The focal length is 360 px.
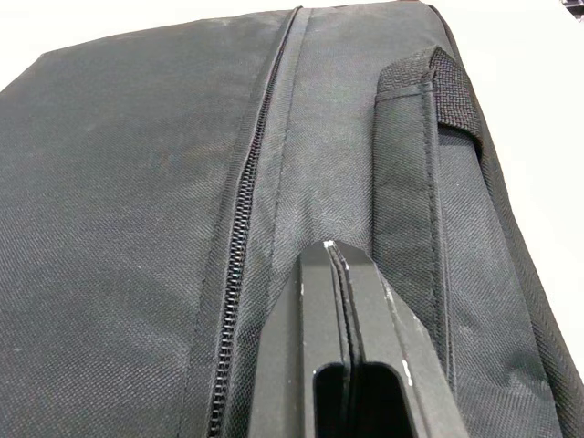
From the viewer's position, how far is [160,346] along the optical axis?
8.8 centimetres

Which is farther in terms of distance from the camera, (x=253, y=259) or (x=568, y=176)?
(x=568, y=176)

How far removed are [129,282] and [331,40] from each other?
154 millimetres

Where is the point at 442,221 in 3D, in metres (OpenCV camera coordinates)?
(0.041, 0.001, 0.098)

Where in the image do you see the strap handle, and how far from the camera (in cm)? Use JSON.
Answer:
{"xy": [415, 182], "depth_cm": 10.7}

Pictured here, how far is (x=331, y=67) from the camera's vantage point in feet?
0.547

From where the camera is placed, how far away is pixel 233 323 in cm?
8.5

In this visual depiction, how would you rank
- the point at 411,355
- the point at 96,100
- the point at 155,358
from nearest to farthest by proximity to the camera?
1. the point at 411,355
2. the point at 155,358
3. the point at 96,100

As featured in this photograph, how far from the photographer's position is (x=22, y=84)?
22.3 cm

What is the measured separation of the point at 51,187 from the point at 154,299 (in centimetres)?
8.4

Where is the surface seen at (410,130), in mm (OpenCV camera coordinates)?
(40, -29, 120)

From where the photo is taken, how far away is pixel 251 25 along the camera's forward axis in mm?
211

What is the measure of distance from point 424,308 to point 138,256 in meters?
0.082

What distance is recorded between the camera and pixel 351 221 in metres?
0.108

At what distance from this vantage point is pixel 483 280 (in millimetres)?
97

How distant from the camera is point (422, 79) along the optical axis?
0.421ft

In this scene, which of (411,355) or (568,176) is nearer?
(411,355)

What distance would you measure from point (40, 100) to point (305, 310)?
0.217m
